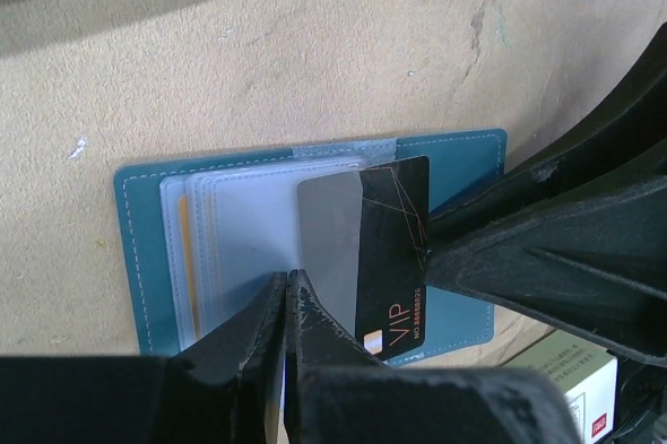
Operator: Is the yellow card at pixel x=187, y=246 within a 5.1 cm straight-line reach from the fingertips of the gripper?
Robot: yes
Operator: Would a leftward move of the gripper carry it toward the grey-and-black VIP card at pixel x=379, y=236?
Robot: no
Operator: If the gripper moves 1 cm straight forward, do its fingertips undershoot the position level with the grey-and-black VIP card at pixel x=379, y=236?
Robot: yes
